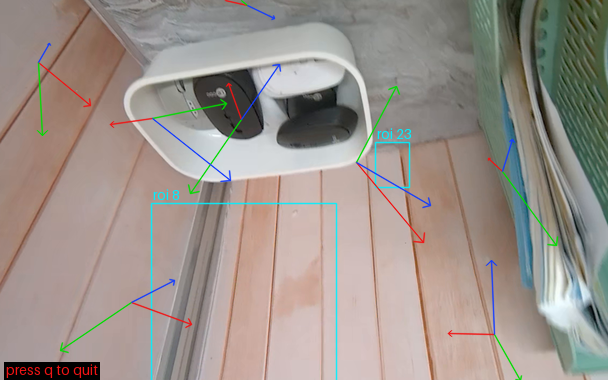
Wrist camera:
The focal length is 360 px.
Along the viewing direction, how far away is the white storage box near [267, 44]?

333 millimeters

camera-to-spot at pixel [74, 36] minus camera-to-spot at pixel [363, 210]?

-106 millimeters

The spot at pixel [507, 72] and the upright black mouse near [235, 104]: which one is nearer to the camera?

the spot at pixel [507, 72]

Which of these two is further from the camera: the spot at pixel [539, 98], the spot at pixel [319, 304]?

the spot at pixel [319, 304]

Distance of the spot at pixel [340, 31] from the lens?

365 millimeters

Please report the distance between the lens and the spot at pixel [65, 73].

382 millimeters

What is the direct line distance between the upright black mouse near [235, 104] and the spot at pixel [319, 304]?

249 millimeters

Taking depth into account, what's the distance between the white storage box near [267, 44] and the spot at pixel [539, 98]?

231 millimeters

